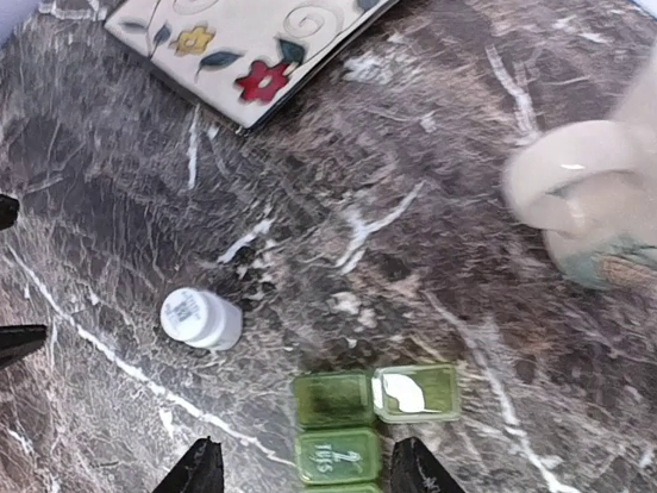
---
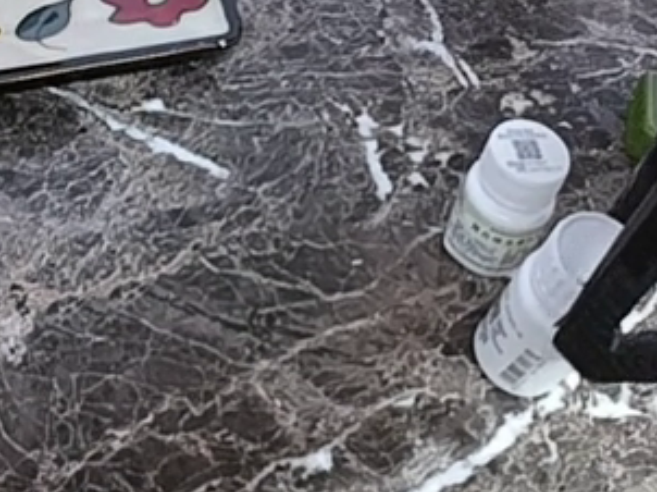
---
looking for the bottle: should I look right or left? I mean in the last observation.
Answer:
right
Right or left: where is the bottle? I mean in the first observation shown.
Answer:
left
